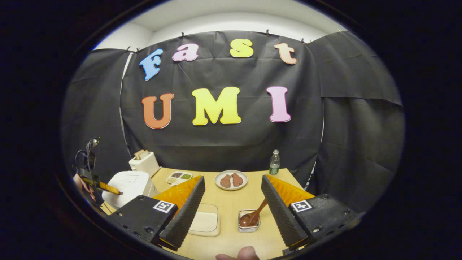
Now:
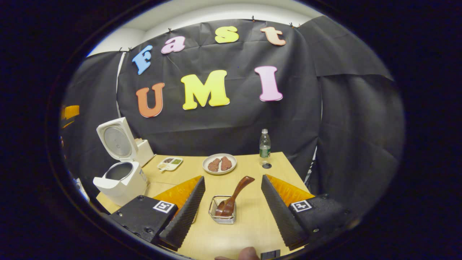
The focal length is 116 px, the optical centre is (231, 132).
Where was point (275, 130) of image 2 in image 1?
[281, 148]
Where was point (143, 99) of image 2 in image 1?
[150, 108]
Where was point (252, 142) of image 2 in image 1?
[260, 160]
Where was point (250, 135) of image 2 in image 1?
[258, 154]
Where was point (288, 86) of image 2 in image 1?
[296, 107]
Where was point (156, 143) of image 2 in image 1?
[161, 155]
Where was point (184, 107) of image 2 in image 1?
[194, 122]
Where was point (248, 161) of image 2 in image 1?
[257, 177]
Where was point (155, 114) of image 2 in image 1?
[161, 126]
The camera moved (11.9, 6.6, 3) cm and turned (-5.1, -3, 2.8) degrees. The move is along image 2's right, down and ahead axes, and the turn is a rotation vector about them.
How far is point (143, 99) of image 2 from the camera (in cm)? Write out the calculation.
Match in image 1: (150, 108)
Lens distortion: too large to triangulate
Depth by eye ~ 76.1 cm
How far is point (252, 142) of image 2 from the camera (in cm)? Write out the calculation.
Match in image 1: (260, 160)
Lens distortion: too large to triangulate
Depth by eye ~ 86.0 cm
